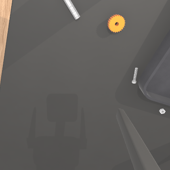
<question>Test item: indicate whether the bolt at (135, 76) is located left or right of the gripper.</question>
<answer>right</answer>
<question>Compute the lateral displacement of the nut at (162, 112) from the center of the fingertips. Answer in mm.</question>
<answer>212 millimetres right</answer>
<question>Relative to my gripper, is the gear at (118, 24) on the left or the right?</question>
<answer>right</answer>
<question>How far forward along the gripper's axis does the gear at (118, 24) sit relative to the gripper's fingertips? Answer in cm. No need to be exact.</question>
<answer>about 19 centimetres</answer>
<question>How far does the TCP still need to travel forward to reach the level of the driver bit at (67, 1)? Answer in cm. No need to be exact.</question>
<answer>about 20 centimetres</answer>
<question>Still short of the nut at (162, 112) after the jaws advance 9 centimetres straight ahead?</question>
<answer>yes</answer>
